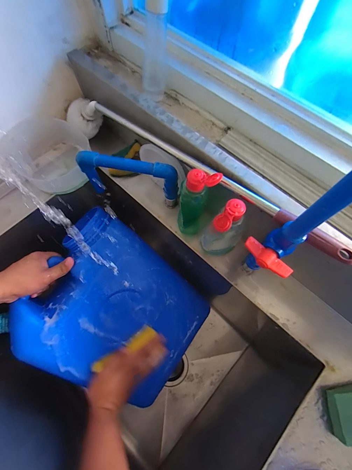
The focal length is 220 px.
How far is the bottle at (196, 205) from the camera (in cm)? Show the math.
Opposite edges: (215, 172), (187, 235)
True size ~ 11.7 cm
Apparent size = sqrt((215 - 187)**2 + (235 - 172)**2) = 69 px
Distance from the camera = focal length * true size / apparent size = 220 * 11.7 / 69 = 37.3 cm
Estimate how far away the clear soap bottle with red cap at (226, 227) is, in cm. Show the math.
Opposite edges: (245, 204), (205, 253)
True size ~ 10.3 cm
Apparent size = sqrt((245 - 205)**2 + (253 - 204)**2) = 63 px
Distance from the camera = focal length * true size / apparent size = 220 * 10.3 / 63 = 36.0 cm
